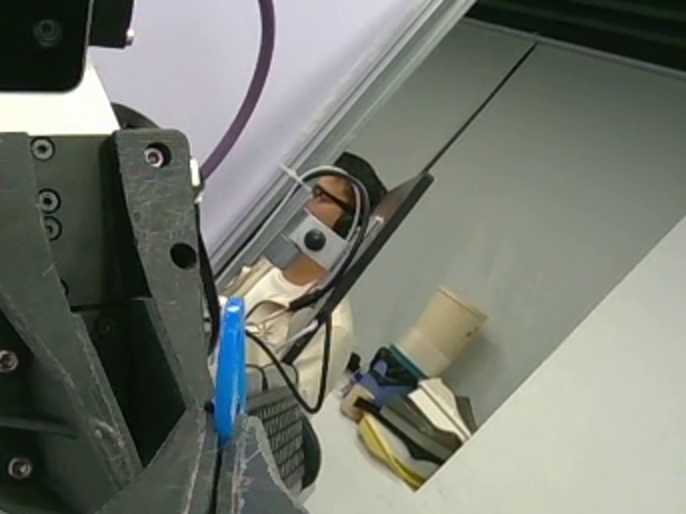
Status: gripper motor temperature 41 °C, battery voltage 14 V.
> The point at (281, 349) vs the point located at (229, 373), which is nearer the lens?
The point located at (229, 373) is nearer the lens.
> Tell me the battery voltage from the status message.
The battery voltage is 14 V.
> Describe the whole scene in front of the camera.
A dark, scratched gripper on the left holds a blue object between its jaws. Behind it, a person with glasses and a light-coloured top is partly hidden by a monitor and cables. A pile of assorted items and a beige cylindrical container sit on a white surface near a grey wall, and the view is tilted.
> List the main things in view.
Gripper, blue object, person, monitor, cables, beige container, pile of items.
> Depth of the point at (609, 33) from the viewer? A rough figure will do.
It's roughly 3.8 m from the lens.
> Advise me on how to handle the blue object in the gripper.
Keep a steady, gentle grip on the blue object so that it doesn't slip out of the jaws.
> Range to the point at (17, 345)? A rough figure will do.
About 0.2 m.
